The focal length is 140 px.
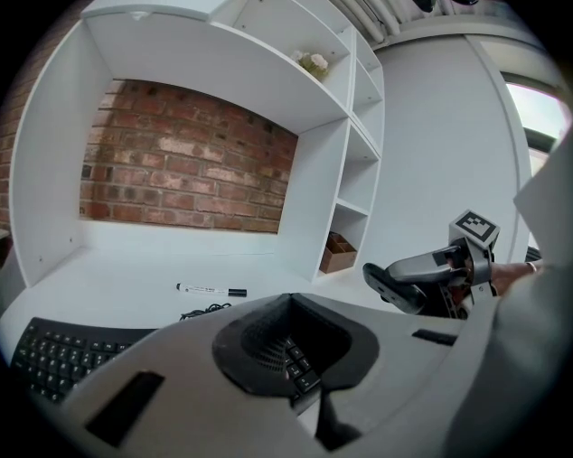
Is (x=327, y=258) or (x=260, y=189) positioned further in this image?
(x=260, y=189)

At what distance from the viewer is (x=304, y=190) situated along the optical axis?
447mm

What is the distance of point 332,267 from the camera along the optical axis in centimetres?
44.7

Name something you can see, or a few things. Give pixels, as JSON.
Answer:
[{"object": "mouse", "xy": [392, 286]}]

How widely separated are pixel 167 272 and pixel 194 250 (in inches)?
5.27

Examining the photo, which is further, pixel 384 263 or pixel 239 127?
pixel 384 263

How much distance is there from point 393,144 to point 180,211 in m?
0.89

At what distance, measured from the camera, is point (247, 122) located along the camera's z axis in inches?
17.12

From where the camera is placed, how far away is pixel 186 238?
36.9cm

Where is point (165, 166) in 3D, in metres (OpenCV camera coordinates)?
(-0.388, -0.199, 0.332)

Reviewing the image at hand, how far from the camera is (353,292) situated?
0.37 m

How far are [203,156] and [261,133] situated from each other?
24.5 cm

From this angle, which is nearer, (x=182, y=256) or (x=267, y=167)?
(x=182, y=256)

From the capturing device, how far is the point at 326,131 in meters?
0.38

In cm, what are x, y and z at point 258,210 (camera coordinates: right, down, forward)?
(-12.1, -7.7, 56.8)

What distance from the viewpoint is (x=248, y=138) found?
1.502 feet

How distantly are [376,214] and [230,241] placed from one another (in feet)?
1.93

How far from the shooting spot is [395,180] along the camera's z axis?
45.8cm
